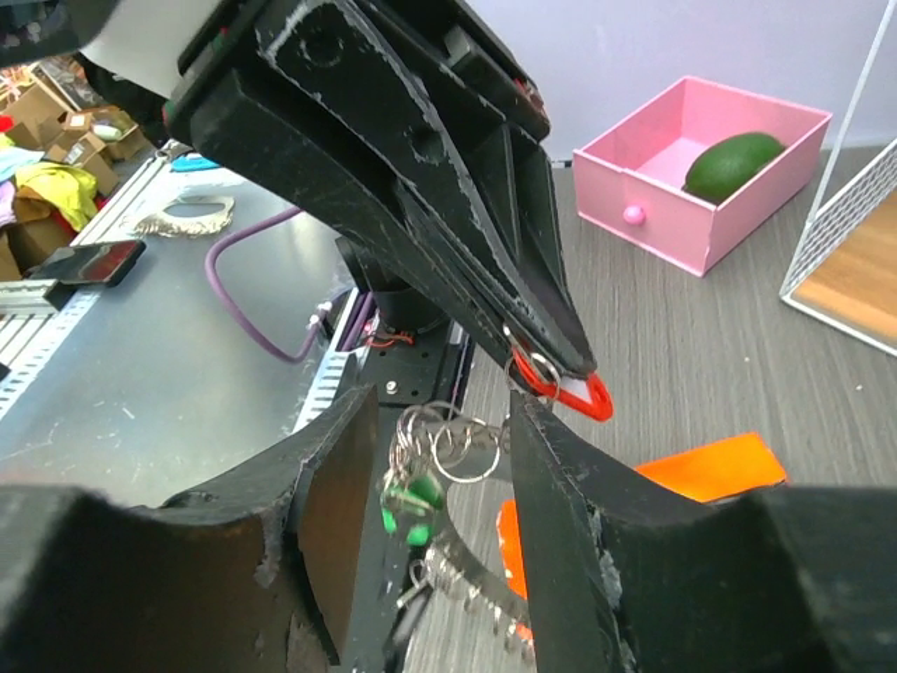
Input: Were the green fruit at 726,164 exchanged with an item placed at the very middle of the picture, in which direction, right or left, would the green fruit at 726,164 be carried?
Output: Left.
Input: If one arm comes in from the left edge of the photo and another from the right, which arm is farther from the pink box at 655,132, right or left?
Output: Left.
